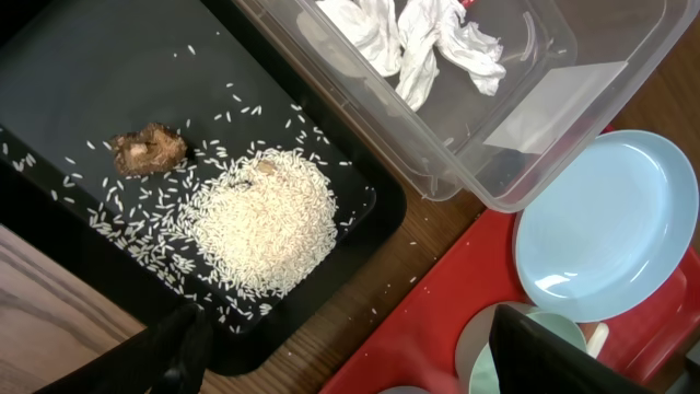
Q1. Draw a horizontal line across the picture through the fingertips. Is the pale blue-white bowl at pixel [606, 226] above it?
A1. Yes.

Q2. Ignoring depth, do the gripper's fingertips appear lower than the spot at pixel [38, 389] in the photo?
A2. No.

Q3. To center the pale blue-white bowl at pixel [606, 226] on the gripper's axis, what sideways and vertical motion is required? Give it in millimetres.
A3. Aligning the claw with the pale blue-white bowl at pixel [606, 226] in the tool frame takes 253 millimetres right and 106 millimetres down.

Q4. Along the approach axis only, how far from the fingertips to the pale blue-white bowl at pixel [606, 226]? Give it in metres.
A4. The along-axis distance from the fingertips to the pale blue-white bowl at pixel [606, 226] works out to 0.231 metres.

